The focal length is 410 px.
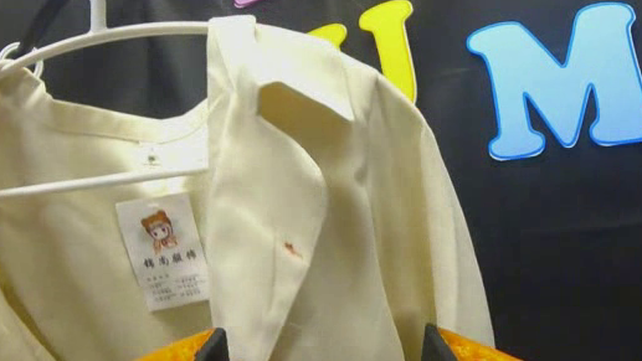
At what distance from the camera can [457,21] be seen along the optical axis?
2.352ft

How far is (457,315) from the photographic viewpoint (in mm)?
234

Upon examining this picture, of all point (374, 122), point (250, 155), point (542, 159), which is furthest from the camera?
point (542, 159)

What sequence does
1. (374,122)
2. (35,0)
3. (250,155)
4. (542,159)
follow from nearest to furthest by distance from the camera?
(250,155) < (374,122) < (542,159) < (35,0)

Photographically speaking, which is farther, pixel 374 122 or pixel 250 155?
pixel 374 122

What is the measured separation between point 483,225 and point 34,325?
2.499ft

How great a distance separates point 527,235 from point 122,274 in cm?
72.4

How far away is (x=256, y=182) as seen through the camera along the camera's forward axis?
0.191 metres

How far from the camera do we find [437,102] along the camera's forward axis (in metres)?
0.763

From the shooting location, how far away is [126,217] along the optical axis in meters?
0.247

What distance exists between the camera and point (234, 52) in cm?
19.6

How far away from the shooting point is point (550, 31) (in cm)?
63.0

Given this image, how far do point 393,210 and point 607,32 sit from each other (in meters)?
0.691

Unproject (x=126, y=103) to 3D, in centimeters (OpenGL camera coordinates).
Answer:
(-59.0, 25.9, -107.8)

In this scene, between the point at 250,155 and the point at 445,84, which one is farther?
the point at 445,84

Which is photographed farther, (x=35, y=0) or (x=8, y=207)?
(x=35, y=0)

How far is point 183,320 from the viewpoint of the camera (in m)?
0.260

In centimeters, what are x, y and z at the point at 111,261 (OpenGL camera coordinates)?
(-14.4, -6.4, -24.1)

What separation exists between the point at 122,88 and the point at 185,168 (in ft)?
3.294

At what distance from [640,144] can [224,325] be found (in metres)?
0.782

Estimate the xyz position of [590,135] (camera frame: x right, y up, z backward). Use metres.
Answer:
(0.513, 0.092, -0.627)

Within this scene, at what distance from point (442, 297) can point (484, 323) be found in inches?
1.88

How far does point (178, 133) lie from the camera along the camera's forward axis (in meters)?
0.275
